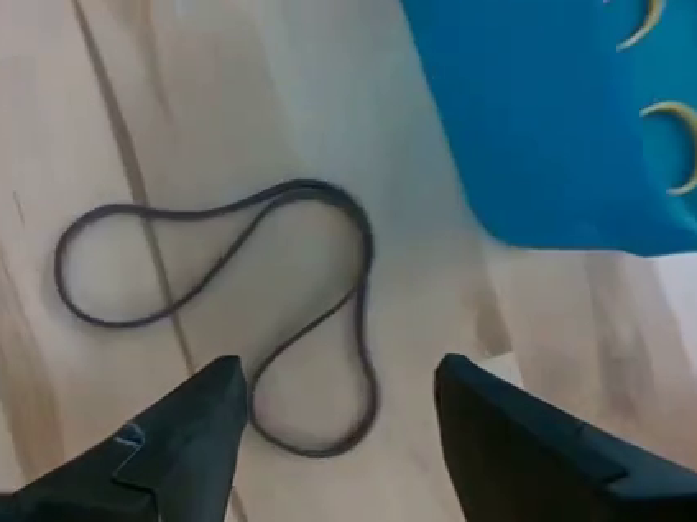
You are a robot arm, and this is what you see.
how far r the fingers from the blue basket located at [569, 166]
Approx. 6.1 centimetres
